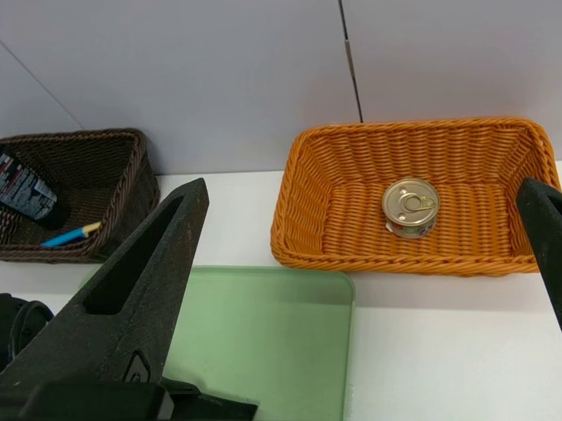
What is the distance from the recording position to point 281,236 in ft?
1.447

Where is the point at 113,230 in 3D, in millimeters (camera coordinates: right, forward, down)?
(-198, 508, 23)

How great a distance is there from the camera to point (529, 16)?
0.351 meters

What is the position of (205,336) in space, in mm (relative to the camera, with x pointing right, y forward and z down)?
(-87, 494, 150)

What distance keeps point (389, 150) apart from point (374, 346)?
0.782 ft

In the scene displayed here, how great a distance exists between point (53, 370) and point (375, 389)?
394 mm

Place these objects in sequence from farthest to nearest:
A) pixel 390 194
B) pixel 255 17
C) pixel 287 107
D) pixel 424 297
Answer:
pixel 287 107 > pixel 390 194 > pixel 424 297 > pixel 255 17

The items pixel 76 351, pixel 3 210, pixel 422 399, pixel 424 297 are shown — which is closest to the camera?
pixel 76 351

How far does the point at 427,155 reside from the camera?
1.611ft

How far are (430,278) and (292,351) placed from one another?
17.6 centimetres

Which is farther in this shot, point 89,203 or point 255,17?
point 89,203

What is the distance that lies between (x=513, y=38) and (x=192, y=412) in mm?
483

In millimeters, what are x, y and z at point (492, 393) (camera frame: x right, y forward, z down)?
(203, 368, 176)

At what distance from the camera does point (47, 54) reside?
1.684 ft

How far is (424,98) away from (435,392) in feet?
1.040

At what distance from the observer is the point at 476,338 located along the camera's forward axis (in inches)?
15.76

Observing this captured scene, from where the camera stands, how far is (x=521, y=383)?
1.198ft

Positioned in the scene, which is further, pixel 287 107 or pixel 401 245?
pixel 287 107

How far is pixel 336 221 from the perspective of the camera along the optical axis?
0.523 metres

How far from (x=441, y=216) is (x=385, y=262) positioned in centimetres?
14.1

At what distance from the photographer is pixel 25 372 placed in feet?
0.220

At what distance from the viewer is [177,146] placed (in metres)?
0.618

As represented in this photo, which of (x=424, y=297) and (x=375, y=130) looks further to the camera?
(x=375, y=130)
